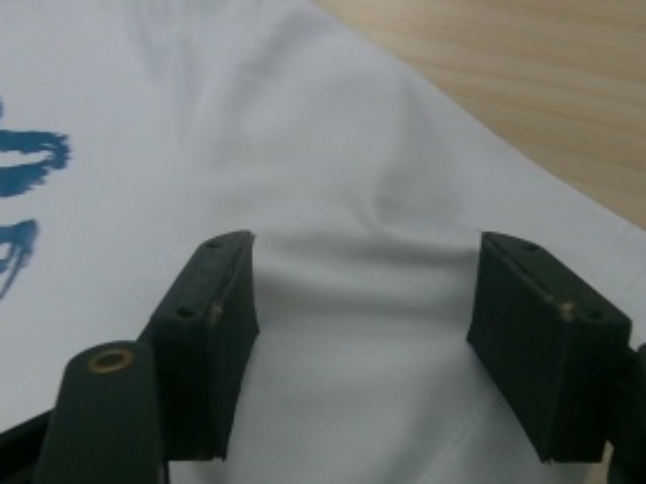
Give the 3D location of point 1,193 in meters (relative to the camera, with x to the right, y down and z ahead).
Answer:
(-0.085, -0.013, 0.131)

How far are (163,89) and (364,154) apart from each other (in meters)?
0.06

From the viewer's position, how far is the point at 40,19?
15.9 cm

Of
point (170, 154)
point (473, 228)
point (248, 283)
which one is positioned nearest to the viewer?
point (248, 283)

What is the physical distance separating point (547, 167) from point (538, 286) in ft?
0.24

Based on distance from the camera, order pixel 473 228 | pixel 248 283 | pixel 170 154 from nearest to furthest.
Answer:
pixel 248 283 → pixel 473 228 → pixel 170 154

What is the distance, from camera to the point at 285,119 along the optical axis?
142 mm

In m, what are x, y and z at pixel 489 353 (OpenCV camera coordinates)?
(0.029, 0.020, 0.089)

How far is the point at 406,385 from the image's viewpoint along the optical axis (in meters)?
0.09

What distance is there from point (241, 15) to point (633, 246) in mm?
131

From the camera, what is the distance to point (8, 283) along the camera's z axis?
121mm

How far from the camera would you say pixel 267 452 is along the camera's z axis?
0.09m

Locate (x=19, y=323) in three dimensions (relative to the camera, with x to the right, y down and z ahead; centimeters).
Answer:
(-7.1, 1.9, 11.7)

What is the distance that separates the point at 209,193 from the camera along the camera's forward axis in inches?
5.18

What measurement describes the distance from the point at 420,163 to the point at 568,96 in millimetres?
54

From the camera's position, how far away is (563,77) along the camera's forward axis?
0.501ft

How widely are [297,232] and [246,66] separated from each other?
6.9 cm

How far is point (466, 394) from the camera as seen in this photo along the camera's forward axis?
0.09 meters

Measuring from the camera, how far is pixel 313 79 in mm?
148

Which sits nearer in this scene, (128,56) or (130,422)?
(130,422)

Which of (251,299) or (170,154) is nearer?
(251,299)

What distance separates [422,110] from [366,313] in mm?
72

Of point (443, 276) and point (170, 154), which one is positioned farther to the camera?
point (170, 154)
